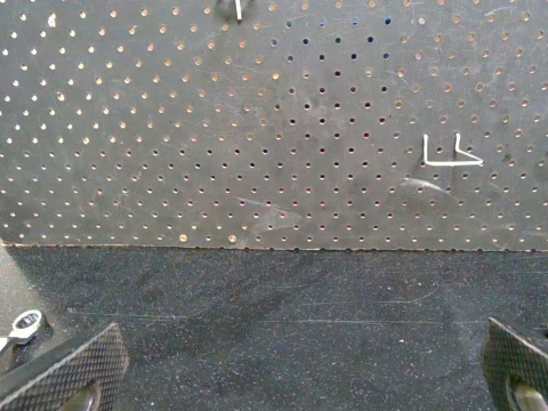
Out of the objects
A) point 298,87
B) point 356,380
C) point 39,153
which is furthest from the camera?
point 39,153

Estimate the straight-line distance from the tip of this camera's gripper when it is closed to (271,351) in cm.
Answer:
19.5

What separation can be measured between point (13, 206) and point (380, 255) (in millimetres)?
384

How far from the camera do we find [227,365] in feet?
0.879

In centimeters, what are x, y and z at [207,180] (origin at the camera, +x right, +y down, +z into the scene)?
(-6.3, -2.3, 36.0)

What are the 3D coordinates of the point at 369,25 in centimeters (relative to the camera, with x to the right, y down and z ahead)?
(7.5, -14.1, 28.6)

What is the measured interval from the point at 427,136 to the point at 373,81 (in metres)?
0.068

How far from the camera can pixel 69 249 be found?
1.343 ft

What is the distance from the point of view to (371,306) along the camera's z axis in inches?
12.02

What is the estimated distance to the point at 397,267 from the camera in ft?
1.129

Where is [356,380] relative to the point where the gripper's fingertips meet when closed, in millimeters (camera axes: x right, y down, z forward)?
(51, 84, 153)

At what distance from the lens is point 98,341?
9.2cm

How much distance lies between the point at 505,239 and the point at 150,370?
1.100 ft

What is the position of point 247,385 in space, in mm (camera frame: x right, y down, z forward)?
(-18, 123, 254)

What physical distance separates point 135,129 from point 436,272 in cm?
30.7

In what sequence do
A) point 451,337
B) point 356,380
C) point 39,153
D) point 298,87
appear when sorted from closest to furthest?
point 356,380, point 451,337, point 298,87, point 39,153

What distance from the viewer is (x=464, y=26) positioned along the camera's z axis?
27.8 cm

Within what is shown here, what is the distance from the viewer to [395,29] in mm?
285

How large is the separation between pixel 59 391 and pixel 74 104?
12.76 inches

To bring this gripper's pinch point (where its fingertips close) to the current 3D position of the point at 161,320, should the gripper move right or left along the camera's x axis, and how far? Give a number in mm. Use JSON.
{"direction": "left", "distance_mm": 98}

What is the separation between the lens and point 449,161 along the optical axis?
32.2 cm

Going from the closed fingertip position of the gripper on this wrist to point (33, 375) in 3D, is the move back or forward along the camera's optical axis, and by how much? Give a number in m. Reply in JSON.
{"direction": "back", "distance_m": 0.022}

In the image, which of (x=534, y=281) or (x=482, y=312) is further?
(x=534, y=281)

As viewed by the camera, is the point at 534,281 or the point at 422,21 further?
the point at 534,281

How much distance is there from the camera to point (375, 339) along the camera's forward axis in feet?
0.907

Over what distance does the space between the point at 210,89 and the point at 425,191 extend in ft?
0.702

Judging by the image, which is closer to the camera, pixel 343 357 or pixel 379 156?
pixel 343 357
